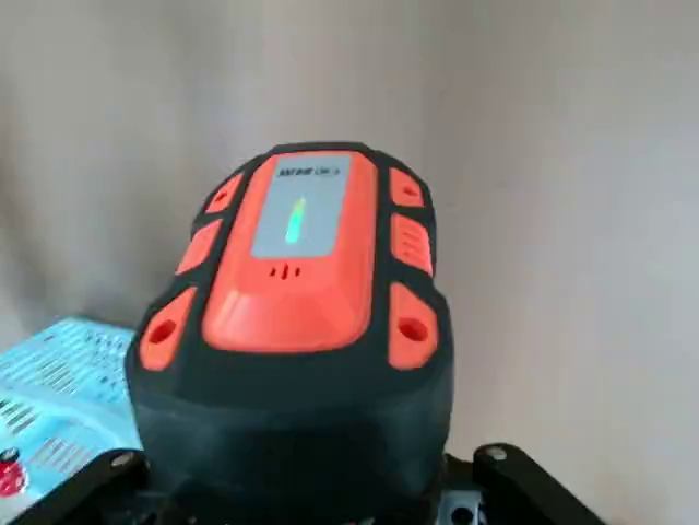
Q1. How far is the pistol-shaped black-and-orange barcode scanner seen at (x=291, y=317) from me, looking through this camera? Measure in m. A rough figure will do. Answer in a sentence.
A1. The pistol-shaped black-and-orange barcode scanner seen at (x=291, y=317) sits 0.08 meters from the camera.

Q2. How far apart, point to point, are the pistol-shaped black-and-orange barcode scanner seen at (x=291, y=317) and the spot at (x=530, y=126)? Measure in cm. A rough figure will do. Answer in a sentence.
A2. The Euclidean distance from the pistol-shaped black-and-orange barcode scanner seen at (x=291, y=317) to the spot at (x=530, y=126) measures 36 centimeters.

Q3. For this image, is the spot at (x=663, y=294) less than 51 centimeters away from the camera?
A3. yes

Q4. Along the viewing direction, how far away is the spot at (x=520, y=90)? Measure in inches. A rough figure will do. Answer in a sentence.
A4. Looking through the camera, the spot at (x=520, y=90) is about 14 inches away.

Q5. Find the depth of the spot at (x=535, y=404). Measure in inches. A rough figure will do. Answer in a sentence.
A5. The distance from the camera to the spot at (x=535, y=404) is 20 inches.

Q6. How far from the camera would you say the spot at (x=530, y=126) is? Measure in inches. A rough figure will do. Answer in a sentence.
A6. The distance between the lens and the spot at (x=530, y=126) is 14 inches.

